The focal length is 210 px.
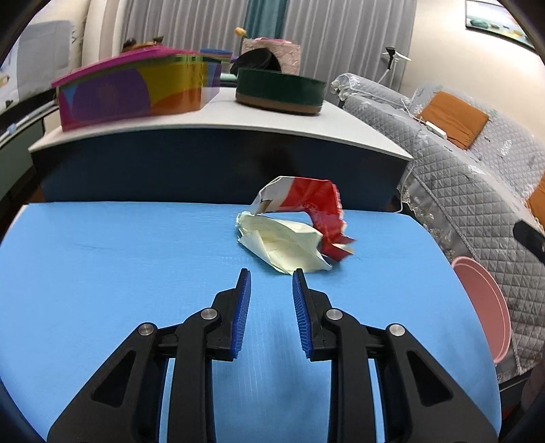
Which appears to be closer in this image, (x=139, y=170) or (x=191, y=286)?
(x=191, y=286)

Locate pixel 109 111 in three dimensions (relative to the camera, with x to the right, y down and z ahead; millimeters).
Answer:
(-210, -142, 179)

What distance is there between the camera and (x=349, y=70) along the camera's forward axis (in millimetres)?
1620

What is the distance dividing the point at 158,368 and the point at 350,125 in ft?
1.20

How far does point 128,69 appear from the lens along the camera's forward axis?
149 millimetres

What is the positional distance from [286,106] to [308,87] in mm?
43

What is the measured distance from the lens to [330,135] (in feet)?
0.73

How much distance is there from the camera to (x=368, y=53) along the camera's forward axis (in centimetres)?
147.4

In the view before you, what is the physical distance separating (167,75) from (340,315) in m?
0.27

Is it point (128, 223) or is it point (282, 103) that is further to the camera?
point (282, 103)

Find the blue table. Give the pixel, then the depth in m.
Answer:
(119, 273), 0.158 m

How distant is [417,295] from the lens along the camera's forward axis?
19.1cm

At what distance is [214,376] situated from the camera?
0.382 feet

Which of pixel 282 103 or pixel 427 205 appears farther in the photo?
pixel 427 205

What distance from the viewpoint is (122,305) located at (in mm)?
137

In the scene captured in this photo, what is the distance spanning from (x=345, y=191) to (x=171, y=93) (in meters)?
0.25

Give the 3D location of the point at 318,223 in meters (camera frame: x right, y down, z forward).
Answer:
(0.045, 0.001, 0.200)

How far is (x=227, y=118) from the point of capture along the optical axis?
0.695 ft
